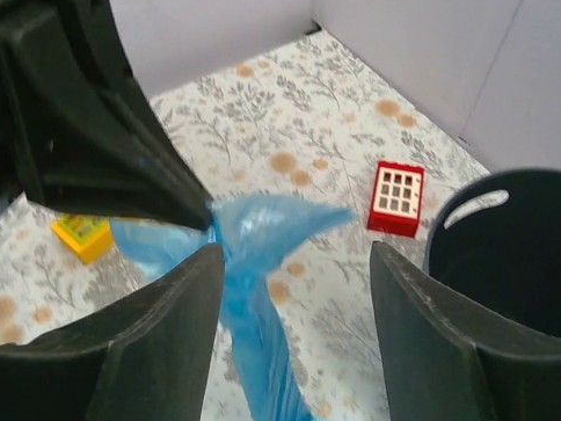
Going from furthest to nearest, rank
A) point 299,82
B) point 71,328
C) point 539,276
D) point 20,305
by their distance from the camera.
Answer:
point 299,82 → point 20,305 → point 539,276 → point 71,328

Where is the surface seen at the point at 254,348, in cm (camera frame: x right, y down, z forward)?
(-1.4, 7.5, 25.2)

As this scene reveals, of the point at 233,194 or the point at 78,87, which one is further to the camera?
the point at 233,194

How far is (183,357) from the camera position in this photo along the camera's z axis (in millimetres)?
103

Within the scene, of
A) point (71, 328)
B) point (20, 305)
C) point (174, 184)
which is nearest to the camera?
point (71, 328)

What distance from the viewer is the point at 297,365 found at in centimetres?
50.0

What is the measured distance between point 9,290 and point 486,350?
0.629 meters

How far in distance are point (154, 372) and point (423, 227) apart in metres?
0.550

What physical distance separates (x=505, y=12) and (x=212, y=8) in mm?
472

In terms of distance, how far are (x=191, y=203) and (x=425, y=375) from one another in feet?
0.515

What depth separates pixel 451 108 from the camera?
0.669m

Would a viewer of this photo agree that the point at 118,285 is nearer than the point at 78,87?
No

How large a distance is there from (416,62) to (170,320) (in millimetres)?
688

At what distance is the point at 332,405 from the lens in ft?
1.559

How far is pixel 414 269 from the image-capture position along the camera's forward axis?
11.5 cm

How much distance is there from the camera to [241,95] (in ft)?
2.492

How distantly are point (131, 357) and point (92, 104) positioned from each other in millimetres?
142

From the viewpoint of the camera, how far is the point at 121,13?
2.280 feet

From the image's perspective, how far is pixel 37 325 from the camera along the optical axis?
1.784ft

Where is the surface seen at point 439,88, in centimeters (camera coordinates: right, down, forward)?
(24.1, -18.4, 67.0)

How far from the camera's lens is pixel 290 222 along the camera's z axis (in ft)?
0.794

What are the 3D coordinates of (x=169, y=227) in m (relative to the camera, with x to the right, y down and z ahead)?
(-0.059, 0.009, 0.249)

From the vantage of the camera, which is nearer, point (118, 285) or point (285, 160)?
point (118, 285)
